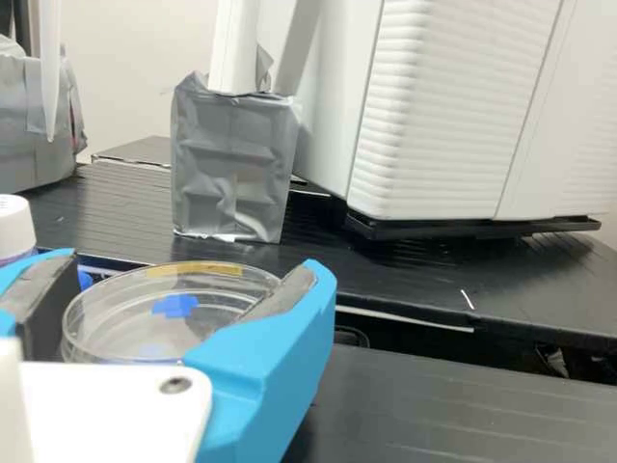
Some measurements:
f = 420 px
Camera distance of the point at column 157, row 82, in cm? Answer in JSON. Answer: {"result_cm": 85.9}
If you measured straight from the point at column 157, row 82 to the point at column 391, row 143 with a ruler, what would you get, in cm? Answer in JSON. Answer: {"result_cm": 71.8}
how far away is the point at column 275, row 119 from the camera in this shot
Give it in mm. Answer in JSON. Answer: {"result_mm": 311}
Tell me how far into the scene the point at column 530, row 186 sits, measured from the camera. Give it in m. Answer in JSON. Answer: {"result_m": 0.367}
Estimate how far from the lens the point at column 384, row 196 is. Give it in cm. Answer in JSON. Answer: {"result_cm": 30.3}
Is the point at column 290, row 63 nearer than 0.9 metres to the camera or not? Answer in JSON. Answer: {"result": true}
